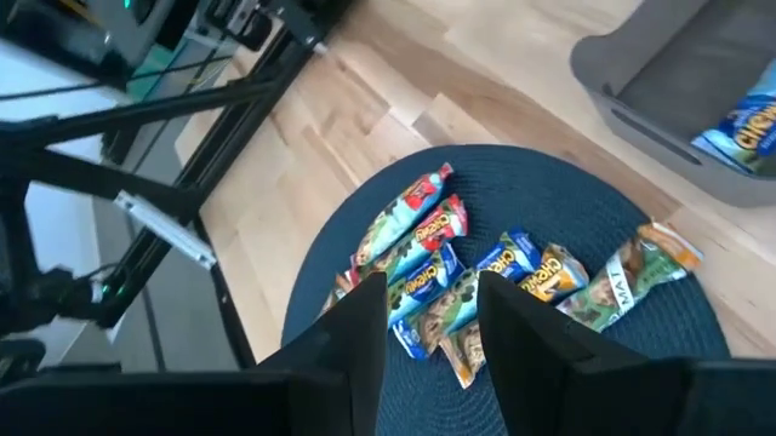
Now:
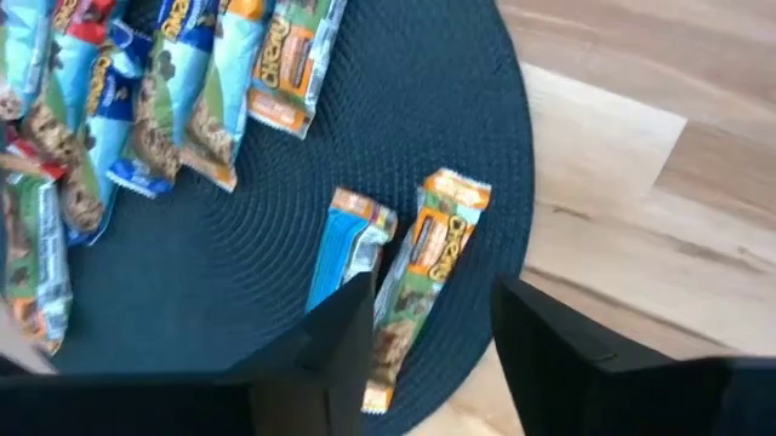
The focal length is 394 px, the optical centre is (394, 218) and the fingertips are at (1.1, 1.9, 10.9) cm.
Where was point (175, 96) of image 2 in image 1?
[462, 311]
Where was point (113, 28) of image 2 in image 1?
[444, 246]
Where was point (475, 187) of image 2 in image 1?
out of view
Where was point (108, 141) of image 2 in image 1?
[404, 309]
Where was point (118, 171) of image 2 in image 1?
[398, 327]
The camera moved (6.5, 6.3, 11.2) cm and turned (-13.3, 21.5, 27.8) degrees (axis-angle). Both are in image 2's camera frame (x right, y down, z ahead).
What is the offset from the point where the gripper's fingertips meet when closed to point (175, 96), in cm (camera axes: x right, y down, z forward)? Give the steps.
Same point in image 1: (462, 311)
Lens distortion: small
Without the rotation = (462, 311) rotated by (13.3, -21.5, -27.8) degrees = (331, 214)
Disparity in x = 331 - 175 = 156 px
Pixels from centre = 331 - 394 = -63 px
Depth = (focal length × move right - pixels from centre × move ahead) / disparity = (394 × 6.5 - (-63) × 11.2) / 156 = (2561 - (-705.6)) / 156 = 3266.6 / 156 = 20.9 cm
Right of the camera ≈ -11.8 cm
Down from the camera ≈ -6.6 cm
From the fingertips = (right, down, depth) - fingertips = (-11.8, -6.6, 20.9) - (1.1, 1.9, 10.9) = (-12.9, -8.5, 10.0) cm
Between the fingers? no
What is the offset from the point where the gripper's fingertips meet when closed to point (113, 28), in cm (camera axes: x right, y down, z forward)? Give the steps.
Same point in image 1: (444, 246)
Lens distortion: small
Without the rotation = (444, 246) rotated by (13.3, -21.5, -27.8) degrees = (284, 165)
Disparity in x = 284 - 113 = 171 px
Pixels from centre = 284 - 394 = -110 px
Depth = (focal length × move right - pixels from centre × move ahead) / disparity = (394 × 6.5 - (-110) × 11.2) / 171 = (2561 - (-1232)) / 171 = 3793 / 171 = 22.2 cm
Right of the camera ≈ -16.1 cm
Down from the camera ≈ -10.9 cm
From the fingertips = (right, down, depth) - fingertips = (-16.1, -10.9, 22.2) - (1.1, 1.9, 10.9) = (-17.2, -12.8, 11.3) cm
Between the fingers? no
